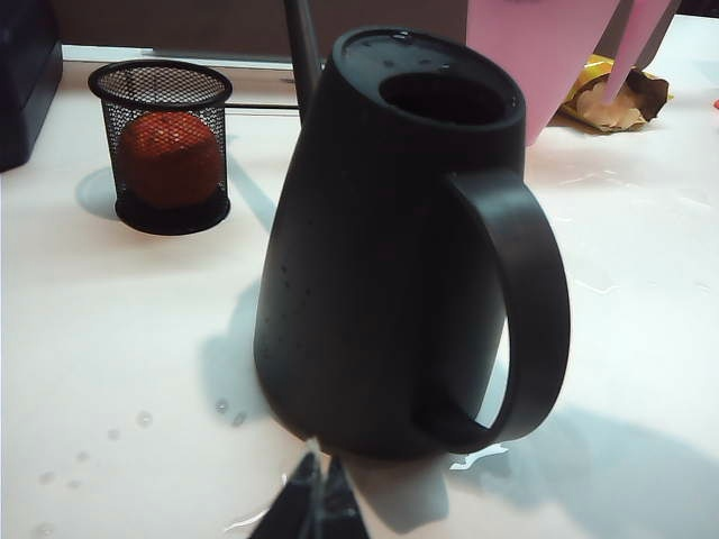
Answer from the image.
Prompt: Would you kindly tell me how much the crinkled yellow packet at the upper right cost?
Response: I'm sorry, but the packet's price can't be told from this photo.

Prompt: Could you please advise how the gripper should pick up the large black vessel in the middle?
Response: Please grasp it by the curved handle on its right side and keep it upright, as there may be liquid inside.

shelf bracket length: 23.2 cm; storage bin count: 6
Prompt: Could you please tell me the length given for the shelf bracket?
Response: The shelf bracket's length is given as 23.2 cm.

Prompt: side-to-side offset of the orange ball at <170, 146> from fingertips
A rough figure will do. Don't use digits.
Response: left twelve centimetres

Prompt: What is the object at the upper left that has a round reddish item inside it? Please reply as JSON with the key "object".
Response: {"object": "black wire mesh cup"}

